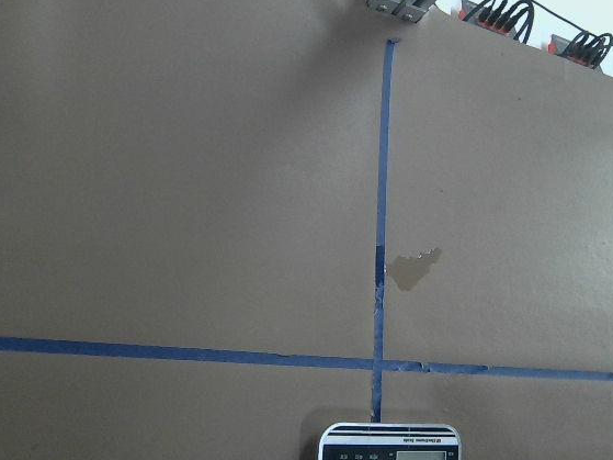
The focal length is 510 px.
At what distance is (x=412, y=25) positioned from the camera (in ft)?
1.88

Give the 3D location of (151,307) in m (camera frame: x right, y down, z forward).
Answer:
(-0.125, 0.063, 0.412)

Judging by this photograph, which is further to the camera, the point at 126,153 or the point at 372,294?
the point at 372,294

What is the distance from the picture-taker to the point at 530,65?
63.7 cm

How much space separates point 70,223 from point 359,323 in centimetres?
26.5

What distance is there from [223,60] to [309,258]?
0.654ft

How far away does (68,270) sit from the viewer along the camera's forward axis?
1.291 feet

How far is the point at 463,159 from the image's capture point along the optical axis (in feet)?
1.87

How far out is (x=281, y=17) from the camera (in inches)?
20.02

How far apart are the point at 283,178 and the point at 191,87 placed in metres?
0.12

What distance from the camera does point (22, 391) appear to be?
0.37 metres

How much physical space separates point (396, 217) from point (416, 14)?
22.5cm

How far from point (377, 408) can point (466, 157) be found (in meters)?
0.29

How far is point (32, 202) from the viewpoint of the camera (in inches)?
15.46

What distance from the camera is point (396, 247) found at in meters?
0.51

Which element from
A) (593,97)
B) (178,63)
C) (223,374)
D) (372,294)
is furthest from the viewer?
(593,97)

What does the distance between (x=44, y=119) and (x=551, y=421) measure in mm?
580

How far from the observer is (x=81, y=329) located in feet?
1.28

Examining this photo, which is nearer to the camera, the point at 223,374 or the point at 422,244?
the point at 223,374

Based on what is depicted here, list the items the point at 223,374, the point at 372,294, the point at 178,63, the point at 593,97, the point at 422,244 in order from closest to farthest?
the point at 223,374, the point at 178,63, the point at 372,294, the point at 422,244, the point at 593,97

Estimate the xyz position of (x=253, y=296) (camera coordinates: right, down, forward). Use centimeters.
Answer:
(-4.6, 5.9, 44.7)

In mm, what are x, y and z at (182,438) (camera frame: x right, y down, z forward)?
(-99, 166, 403)

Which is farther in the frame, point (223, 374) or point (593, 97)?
point (593, 97)
